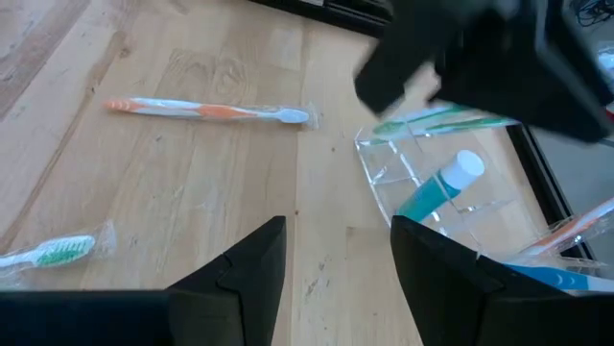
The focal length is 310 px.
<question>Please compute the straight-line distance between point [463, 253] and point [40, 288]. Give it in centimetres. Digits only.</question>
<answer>23.6</answer>
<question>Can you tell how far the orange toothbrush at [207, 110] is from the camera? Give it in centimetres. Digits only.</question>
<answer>28.9</answer>
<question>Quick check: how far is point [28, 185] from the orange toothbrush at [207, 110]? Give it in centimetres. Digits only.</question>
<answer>14.3</answer>
